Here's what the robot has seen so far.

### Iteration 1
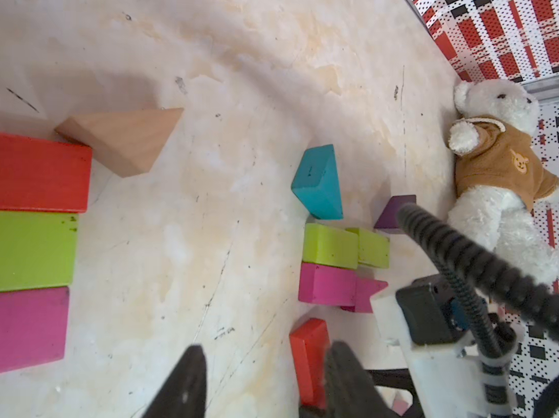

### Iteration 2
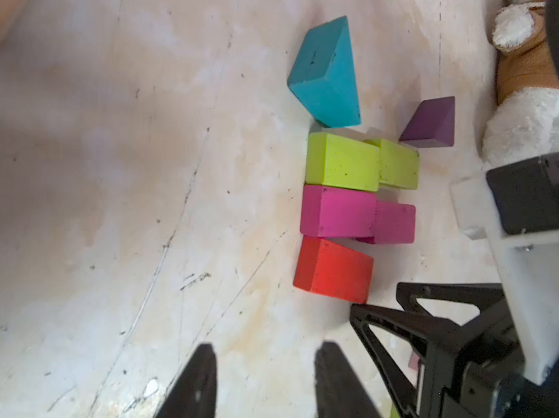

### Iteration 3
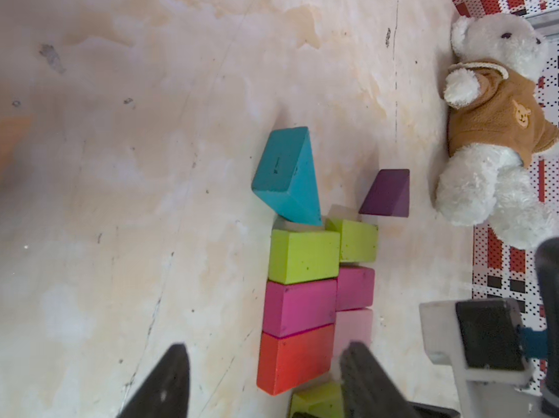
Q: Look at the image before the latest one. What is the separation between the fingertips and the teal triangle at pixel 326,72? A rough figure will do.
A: 0.13 metres
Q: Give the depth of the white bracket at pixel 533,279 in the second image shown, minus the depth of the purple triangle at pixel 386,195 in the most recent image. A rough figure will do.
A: -0.14 metres
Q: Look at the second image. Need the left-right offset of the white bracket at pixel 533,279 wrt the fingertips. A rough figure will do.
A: 0.13 metres right
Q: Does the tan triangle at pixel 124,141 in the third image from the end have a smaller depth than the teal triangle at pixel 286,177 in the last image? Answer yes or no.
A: yes
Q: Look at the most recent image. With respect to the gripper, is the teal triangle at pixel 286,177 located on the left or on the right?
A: right
